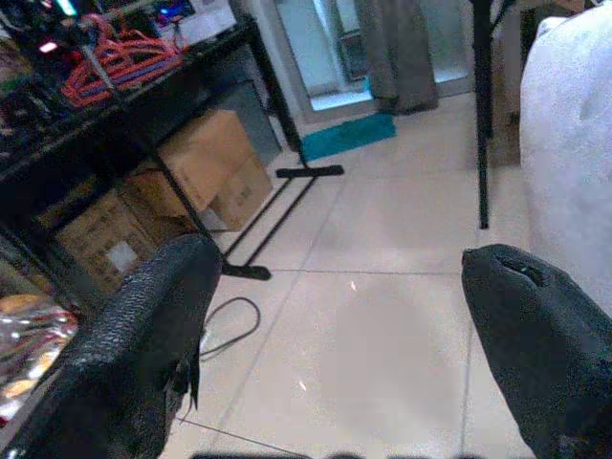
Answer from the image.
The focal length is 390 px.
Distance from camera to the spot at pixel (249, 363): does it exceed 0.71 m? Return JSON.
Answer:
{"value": true}
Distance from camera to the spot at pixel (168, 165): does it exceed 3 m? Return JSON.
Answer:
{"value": false}
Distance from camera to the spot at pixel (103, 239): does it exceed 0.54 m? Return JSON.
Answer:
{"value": true}
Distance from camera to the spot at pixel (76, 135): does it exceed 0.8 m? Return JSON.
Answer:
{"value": true}
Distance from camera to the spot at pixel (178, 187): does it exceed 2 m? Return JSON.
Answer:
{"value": false}
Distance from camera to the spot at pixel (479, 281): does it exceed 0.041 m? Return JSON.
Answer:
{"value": true}
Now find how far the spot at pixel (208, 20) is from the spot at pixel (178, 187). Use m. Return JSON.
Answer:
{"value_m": 0.671}
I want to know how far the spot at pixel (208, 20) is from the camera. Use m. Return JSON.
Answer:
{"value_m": 1.405}
